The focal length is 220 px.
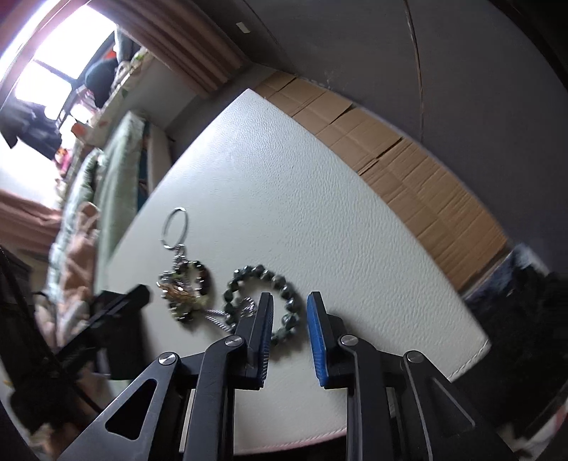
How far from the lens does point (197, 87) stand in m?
1.079

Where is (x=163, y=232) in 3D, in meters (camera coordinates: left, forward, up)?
(0.156, 0.245, 0.015)

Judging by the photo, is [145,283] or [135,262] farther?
[135,262]

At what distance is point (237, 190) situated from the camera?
7.54 inches

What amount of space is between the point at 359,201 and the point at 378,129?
0.640 meters

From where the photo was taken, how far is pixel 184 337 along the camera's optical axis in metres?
0.183

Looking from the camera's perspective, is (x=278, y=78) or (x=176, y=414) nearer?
(x=176, y=414)

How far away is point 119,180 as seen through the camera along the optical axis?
1.863 ft

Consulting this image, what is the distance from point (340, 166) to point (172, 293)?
0.187 m

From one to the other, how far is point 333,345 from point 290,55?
3.581 ft

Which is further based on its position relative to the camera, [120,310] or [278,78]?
[278,78]

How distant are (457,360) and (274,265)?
0.133 meters

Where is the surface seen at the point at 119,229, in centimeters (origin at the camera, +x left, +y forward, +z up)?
(44.9, 46.1, 4.0)

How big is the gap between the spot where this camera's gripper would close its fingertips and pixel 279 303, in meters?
0.016

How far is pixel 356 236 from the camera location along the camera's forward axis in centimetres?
12.7

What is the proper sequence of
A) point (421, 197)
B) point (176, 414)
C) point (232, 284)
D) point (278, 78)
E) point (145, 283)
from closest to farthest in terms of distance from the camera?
1. point (176, 414)
2. point (232, 284)
3. point (145, 283)
4. point (421, 197)
5. point (278, 78)

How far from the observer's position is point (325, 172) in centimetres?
14.8

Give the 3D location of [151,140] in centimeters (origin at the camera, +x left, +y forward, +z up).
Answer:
(77.7, 97.5, 59.5)

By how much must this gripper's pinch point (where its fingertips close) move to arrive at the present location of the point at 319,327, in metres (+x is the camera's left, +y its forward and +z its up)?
(-0.012, -0.042, 0.002)

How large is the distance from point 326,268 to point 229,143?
176mm

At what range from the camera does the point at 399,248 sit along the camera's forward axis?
0.112 meters

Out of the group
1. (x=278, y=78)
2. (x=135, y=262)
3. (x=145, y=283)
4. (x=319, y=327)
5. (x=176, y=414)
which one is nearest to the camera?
(x=176, y=414)

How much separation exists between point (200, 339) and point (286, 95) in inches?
41.64

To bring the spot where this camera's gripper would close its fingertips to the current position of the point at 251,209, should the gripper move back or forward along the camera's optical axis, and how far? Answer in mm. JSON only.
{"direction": "forward", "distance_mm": 47}

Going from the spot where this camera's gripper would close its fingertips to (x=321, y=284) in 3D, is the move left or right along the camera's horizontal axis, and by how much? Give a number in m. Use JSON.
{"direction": "right", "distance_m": 0.020}

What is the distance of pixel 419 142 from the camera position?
0.520 m

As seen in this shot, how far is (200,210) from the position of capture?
0.213 metres
